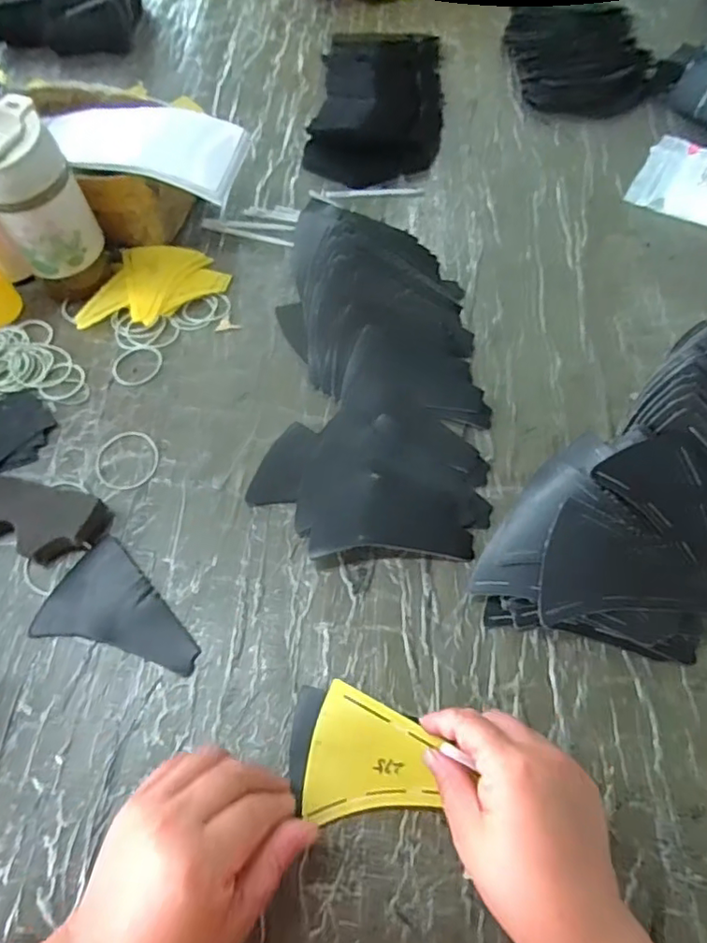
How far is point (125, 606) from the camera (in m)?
0.423
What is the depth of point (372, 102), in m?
0.697
